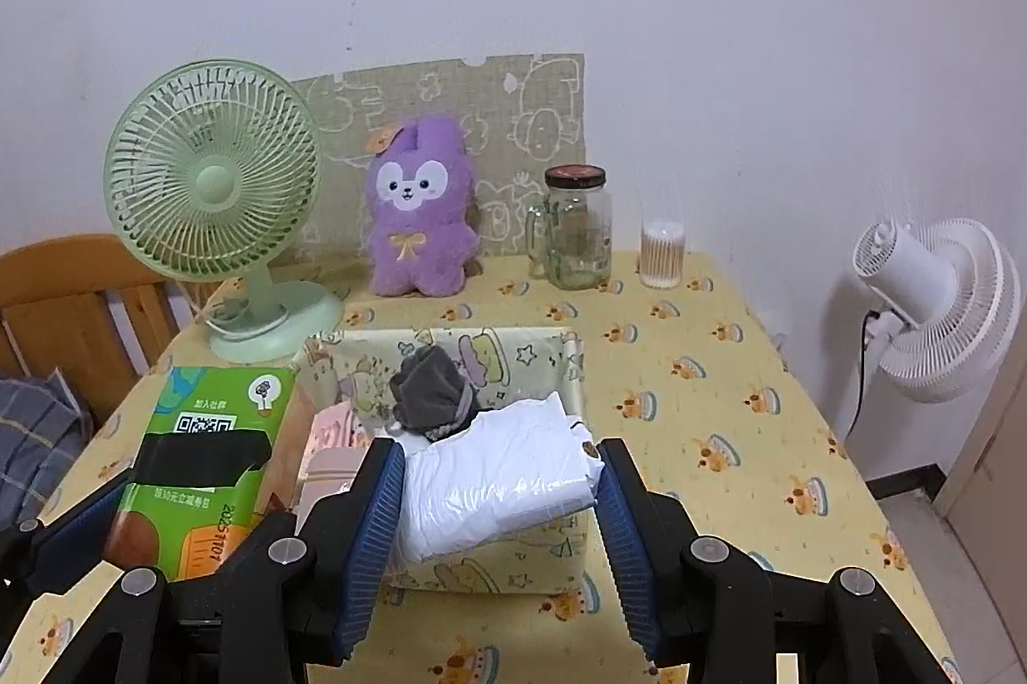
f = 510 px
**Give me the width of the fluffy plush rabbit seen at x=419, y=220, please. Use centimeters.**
12.8 centimeters or so.

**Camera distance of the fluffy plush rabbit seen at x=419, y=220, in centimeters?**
Close to 59.4 centimeters.

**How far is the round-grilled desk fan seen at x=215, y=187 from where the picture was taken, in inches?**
The camera is 15.3 inches from the round-grilled desk fan seen at x=215, y=187.

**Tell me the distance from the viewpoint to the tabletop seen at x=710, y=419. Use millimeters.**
About 397 millimeters.

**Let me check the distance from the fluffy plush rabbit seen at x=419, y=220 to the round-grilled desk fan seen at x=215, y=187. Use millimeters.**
approx 257 millimeters

